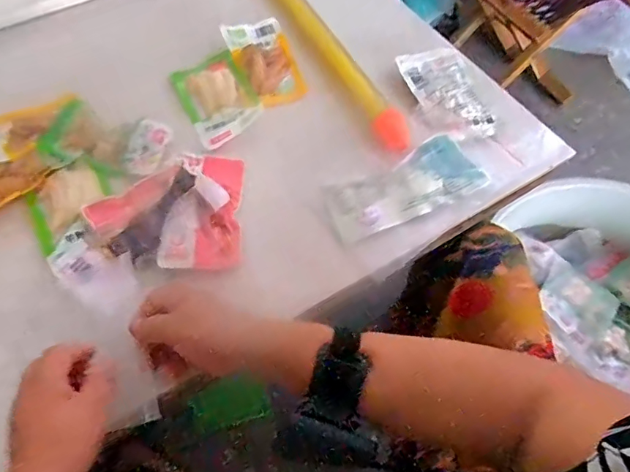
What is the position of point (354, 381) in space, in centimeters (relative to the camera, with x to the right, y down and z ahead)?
(2.8, 10.5, 32.5)

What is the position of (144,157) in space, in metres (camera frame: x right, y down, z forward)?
(-0.186, -0.086, 0.492)

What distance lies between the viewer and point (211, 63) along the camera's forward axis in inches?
22.16

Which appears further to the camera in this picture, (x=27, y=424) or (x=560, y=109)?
(x=560, y=109)

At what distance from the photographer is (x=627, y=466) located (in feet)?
0.634

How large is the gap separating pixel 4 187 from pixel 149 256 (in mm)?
178

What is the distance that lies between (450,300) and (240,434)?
0.799 feet

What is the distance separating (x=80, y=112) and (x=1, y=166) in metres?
0.102

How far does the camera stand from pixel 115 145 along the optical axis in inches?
19.94

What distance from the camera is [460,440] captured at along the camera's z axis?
0.958ft

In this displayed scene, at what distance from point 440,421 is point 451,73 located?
41.8 cm

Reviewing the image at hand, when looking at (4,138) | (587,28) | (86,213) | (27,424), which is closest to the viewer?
(27,424)

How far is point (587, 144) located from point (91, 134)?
1264 millimetres

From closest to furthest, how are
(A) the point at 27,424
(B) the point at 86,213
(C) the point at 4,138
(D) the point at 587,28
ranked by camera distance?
(A) the point at 27,424 → (B) the point at 86,213 → (C) the point at 4,138 → (D) the point at 587,28

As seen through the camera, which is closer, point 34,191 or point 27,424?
point 27,424

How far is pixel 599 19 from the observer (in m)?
1.133

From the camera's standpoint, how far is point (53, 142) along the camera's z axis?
49.4 centimetres

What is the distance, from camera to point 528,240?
86.3cm

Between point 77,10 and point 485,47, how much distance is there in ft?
3.128

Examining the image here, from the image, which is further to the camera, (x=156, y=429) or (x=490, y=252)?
(x=490, y=252)

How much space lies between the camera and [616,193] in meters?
0.832

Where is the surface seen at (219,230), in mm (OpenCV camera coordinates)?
(-94, -5, 445)

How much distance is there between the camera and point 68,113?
1.664 ft
